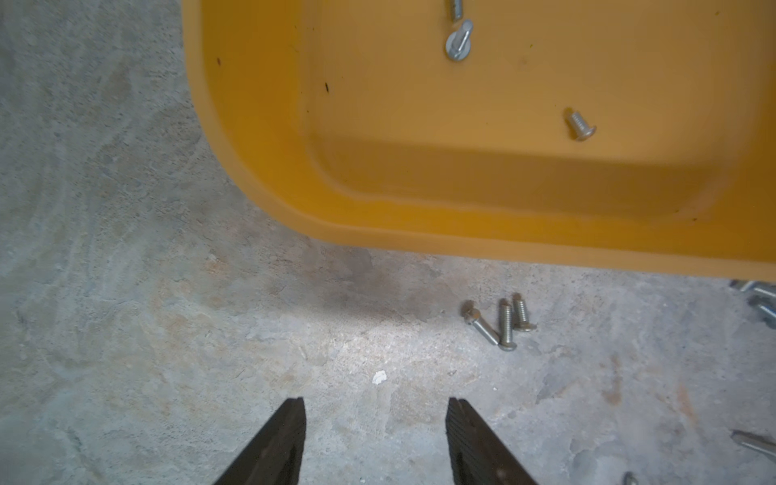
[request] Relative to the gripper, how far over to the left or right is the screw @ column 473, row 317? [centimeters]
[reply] Right: 5.1 cm
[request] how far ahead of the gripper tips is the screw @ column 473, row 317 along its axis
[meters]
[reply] 0.053 m
